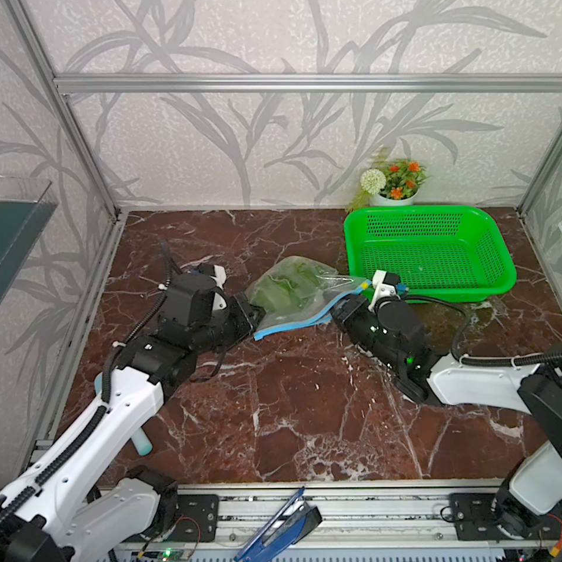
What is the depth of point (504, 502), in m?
0.671
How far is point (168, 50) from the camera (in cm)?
92.1
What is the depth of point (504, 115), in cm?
105.7
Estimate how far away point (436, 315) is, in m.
1.002
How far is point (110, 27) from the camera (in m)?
0.888
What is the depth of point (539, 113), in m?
1.047
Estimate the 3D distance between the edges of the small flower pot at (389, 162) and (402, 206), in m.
0.118
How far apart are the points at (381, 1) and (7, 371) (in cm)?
103.3
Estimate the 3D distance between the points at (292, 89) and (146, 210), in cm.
55.8
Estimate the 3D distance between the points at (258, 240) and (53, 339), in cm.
53.6
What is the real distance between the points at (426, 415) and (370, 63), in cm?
75.2
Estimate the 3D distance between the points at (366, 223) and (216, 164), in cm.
42.8
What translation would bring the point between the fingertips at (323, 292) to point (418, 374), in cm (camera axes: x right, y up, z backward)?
13.6, -10.9, 18.3
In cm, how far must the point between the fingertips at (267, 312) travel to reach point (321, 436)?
27.3
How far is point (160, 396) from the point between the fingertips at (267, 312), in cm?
28.4
